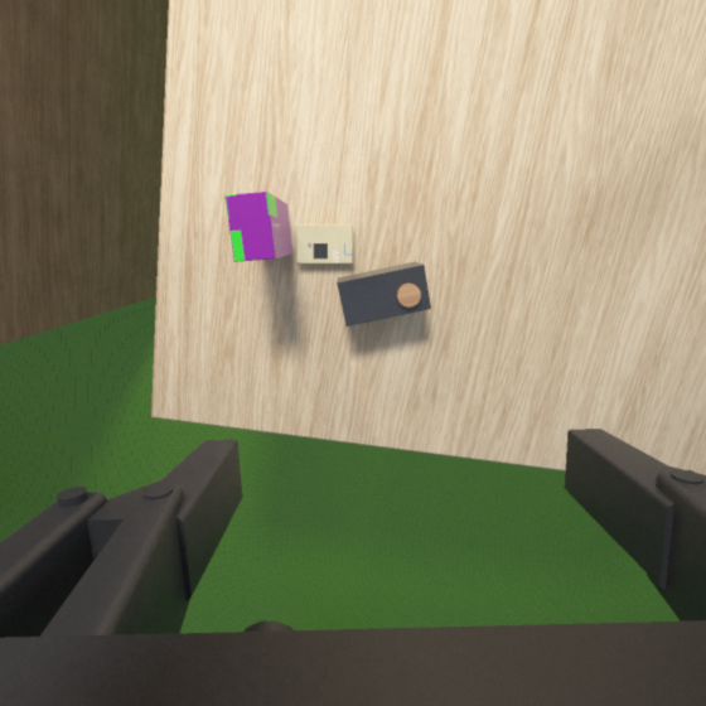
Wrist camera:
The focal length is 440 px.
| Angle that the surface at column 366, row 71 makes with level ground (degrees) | 0° |
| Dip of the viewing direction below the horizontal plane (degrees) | 75° |
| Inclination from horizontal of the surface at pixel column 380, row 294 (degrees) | 0° |
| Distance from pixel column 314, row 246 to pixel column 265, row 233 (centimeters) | 10.9 cm |
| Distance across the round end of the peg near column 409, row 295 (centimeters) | 2.0 cm |
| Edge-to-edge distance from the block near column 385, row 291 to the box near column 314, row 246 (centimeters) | 1.1 cm |
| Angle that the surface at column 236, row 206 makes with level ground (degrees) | 0° |
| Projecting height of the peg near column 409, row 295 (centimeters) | 0.7 cm |
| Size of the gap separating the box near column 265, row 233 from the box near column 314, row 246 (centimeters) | 0.5 cm |
